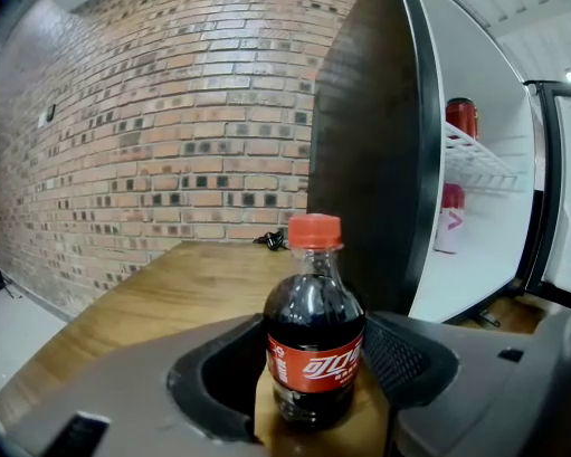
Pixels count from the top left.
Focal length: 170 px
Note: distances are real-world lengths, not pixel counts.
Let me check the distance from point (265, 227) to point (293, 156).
~26.8 centimeters

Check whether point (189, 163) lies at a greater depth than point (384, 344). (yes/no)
yes

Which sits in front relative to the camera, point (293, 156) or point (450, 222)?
point (450, 222)

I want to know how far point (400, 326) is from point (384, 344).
~1.6 centimeters

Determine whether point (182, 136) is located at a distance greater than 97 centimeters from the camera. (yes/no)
no

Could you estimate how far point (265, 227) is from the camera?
~61.0 centimeters

